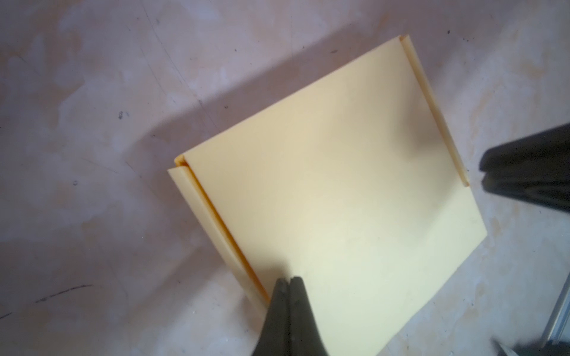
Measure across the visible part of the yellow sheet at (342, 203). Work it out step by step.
Physical size ≈ 14.0 cm
Edges: (285, 98), (407, 321)
Size in pixels = √((407 - 285)² + (321 - 98)²) = 254 px
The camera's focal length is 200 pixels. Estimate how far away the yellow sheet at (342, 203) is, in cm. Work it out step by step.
Depth = focal length × physical size / size in pixels = 200 × 14.0 / 254 = 11.0 cm
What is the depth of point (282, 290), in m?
0.083
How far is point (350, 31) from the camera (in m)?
0.161
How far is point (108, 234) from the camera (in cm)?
11.2
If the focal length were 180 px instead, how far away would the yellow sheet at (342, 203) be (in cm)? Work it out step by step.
Depth = focal length × physical size / size in pixels = 180 × 14.0 / 254 = 9.9 cm
